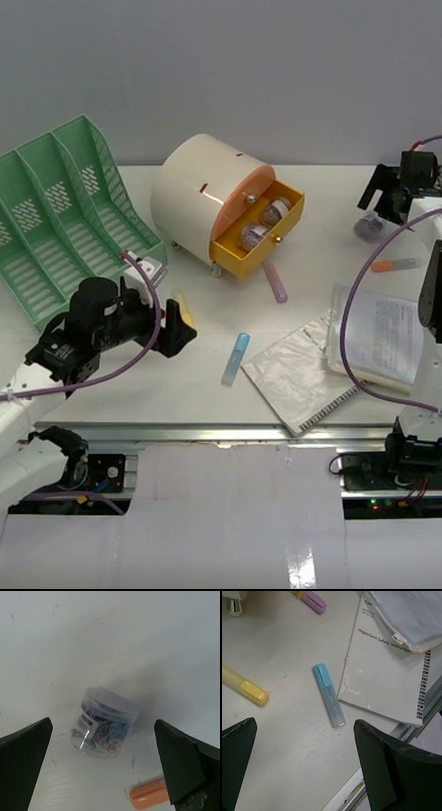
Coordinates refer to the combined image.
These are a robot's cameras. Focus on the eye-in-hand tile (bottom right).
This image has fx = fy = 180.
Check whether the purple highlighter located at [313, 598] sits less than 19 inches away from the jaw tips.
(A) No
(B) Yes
(B) Yes
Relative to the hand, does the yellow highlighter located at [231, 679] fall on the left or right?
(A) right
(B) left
(B) left
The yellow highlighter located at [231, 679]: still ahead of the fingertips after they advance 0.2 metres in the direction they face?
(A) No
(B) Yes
(A) No
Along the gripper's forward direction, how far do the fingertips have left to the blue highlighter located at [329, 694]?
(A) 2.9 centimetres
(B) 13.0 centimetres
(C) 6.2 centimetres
(B) 13.0 centimetres
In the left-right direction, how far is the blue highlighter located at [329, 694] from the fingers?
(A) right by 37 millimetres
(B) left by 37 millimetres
(A) right by 37 millimetres
